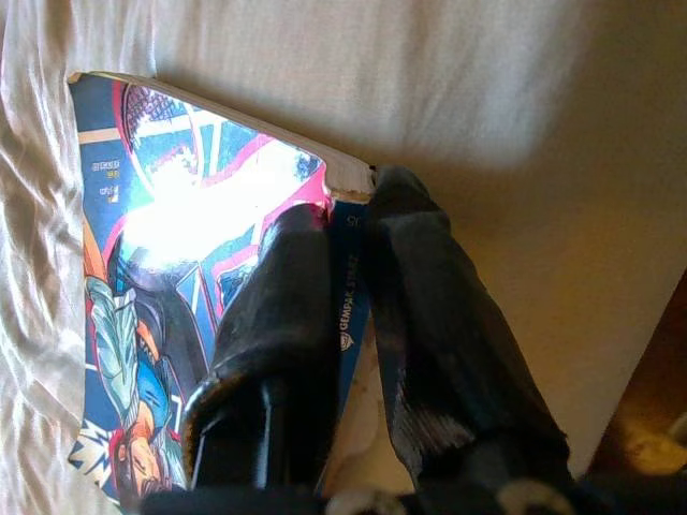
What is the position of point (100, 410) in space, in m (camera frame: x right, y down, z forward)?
(-0.133, 0.087, 0.236)

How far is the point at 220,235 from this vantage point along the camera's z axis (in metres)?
0.15

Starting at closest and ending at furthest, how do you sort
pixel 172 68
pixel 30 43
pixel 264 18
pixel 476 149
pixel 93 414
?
pixel 476 149 → pixel 264 18 → pixel 172 68 → pixel 30 43 → pixel 93 414

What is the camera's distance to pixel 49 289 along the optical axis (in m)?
0.23

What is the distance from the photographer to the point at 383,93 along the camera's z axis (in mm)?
116

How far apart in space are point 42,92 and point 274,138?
15.4 cm

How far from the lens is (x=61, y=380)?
0.24 meters

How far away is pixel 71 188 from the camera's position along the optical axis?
212mm

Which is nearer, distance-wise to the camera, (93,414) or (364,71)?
(364,71)

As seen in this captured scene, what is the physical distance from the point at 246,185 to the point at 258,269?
68mm

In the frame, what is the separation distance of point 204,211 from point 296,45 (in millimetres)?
64

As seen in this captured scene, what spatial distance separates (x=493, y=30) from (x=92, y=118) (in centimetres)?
17.0

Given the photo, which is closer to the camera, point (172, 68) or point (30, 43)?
point (172, 68)

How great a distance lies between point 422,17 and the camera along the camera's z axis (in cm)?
10.4

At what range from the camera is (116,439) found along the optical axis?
0.23 metres

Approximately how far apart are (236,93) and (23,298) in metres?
0.19

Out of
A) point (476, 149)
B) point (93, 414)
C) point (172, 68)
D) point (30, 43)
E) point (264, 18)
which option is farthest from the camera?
point (93, 414)

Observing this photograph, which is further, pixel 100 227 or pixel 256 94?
pixel 100 227

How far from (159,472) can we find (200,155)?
0.501ft

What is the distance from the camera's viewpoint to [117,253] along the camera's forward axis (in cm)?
19.7

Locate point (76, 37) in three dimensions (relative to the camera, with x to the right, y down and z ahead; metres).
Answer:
(-0.116, -0.096, 0.188)

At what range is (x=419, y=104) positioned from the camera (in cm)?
11.1

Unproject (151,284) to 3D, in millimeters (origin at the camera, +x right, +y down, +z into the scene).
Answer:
(-81, 13, 183)
